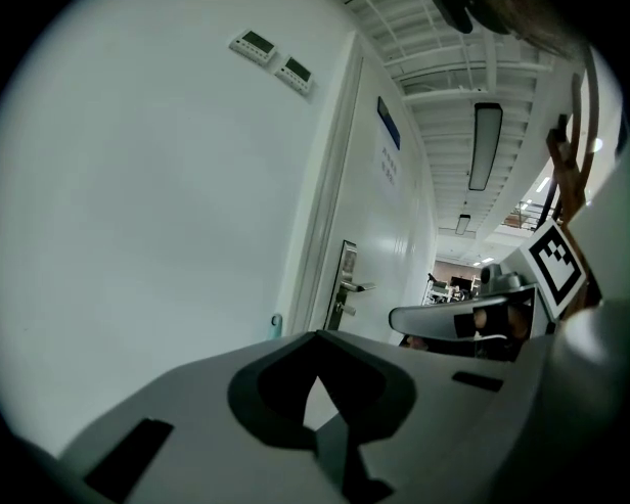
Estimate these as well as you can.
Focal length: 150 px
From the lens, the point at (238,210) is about 0.225 m away.
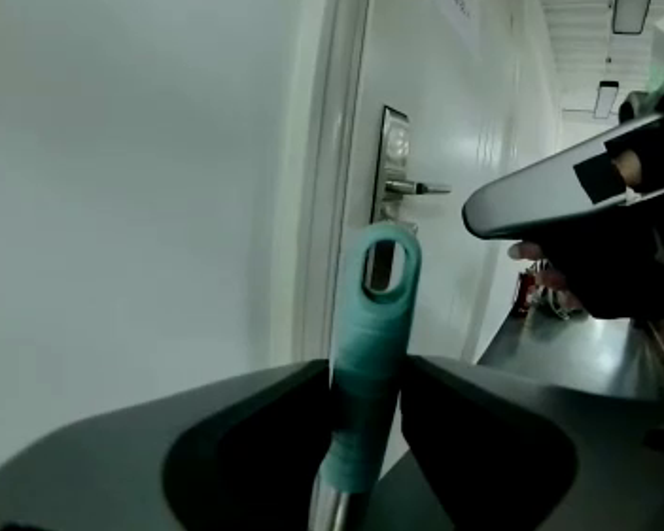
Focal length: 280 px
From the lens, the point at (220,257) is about 0.294 m away.
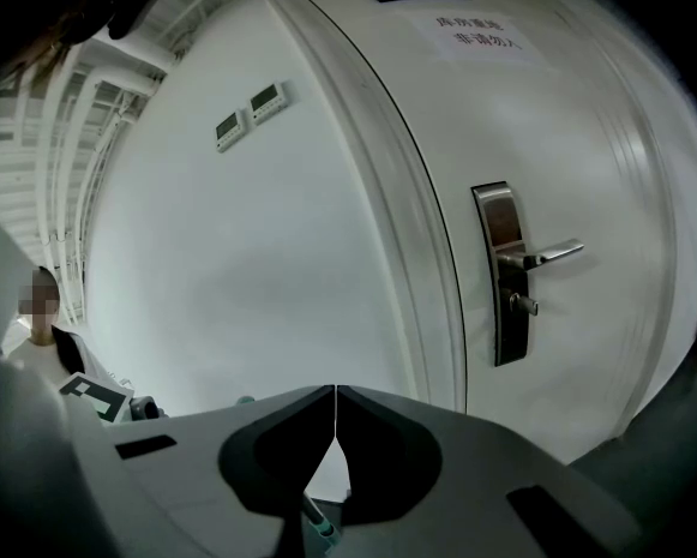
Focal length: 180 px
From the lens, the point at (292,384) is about 0.379 m away.
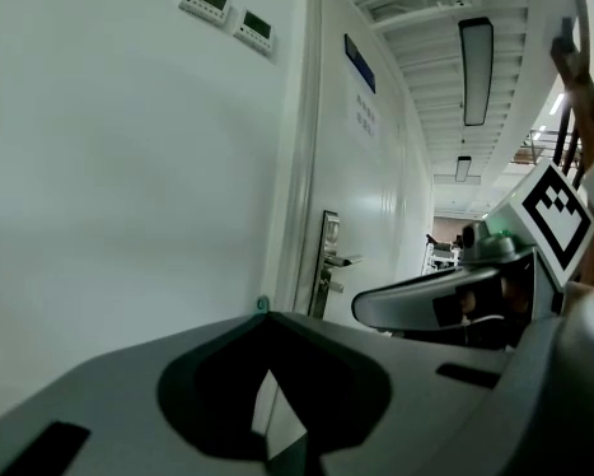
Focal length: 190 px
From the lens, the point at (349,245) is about 0.647 m away.
